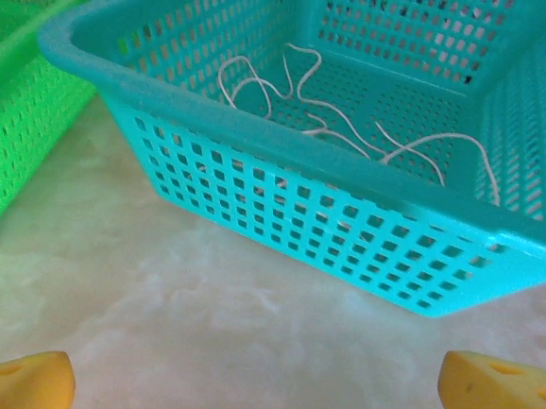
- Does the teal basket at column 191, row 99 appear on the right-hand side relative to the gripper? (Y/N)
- N
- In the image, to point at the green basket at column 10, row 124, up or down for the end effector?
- Up
